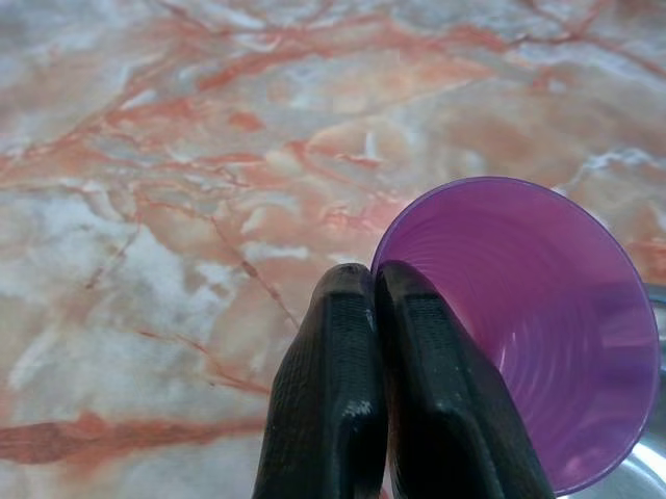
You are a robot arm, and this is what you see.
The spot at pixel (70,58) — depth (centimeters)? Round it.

about 33 cm

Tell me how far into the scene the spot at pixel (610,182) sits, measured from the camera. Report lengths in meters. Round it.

about 0.30 m

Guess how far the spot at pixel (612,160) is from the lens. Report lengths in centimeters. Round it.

about 32 cm

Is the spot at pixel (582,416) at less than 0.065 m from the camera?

no

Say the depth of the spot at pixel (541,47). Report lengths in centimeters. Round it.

about 41 cm

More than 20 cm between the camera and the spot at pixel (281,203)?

yes

